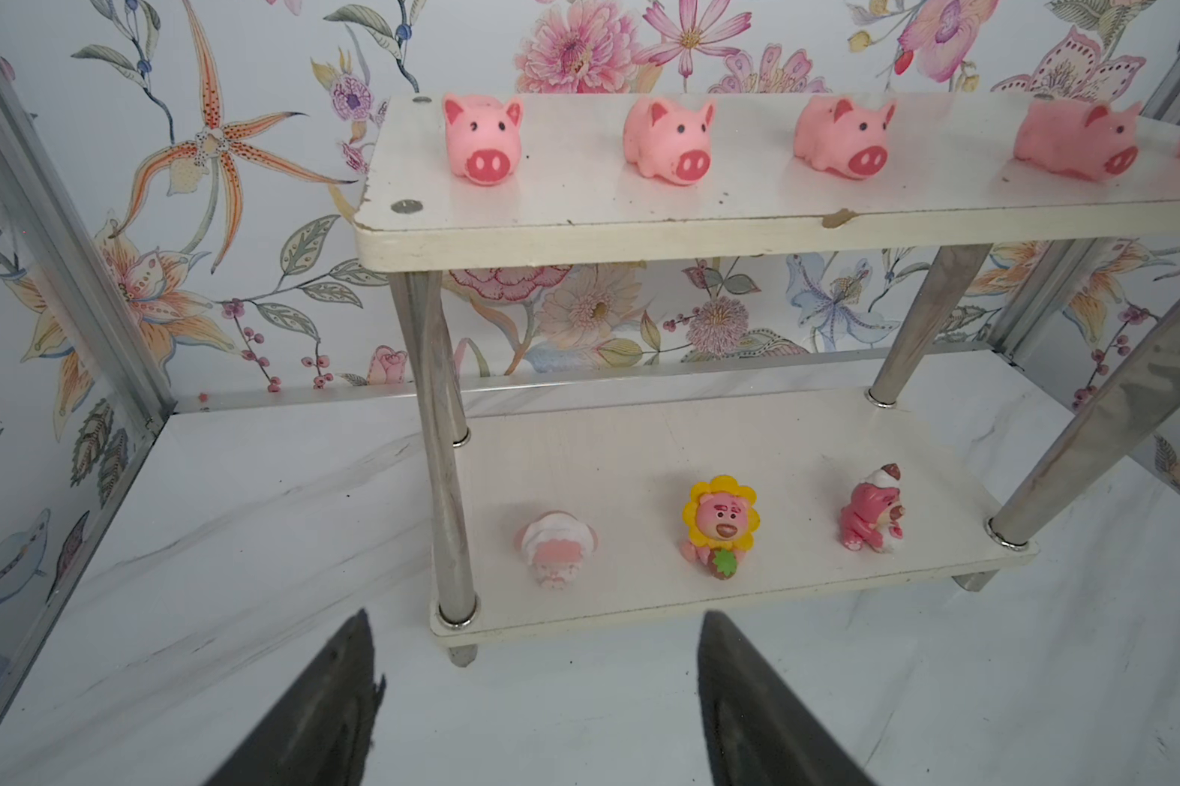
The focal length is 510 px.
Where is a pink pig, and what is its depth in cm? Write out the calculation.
Pixel: (482, 126)
Opposite edges: (446, 139), (519, 141)
Size in the image = sqrt((519 - 446)**2 + (141 - 139)**2) = 73 px
Real size ~ 2.9 cm
Depth = focal length * real size / size in the image = 510 * 2.9 / 73 = 20.3 cm
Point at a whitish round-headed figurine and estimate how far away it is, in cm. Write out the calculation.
Pixel: (557, 541)
Opposite edges: (531, 566), (586, 525)
Size in the image = sqrt((586 - 531)**2 + (566 - 525)**2) = 69 px
Real size ~ 4.7 cm
Depth = focal length * real size / size in the image = 510 * 4.7 / 69 = 34.7 cm
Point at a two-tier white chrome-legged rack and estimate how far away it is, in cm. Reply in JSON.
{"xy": [613, 463], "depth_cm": 47.0}
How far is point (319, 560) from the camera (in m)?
0.459
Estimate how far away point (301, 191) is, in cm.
51.9
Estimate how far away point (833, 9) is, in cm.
49.7
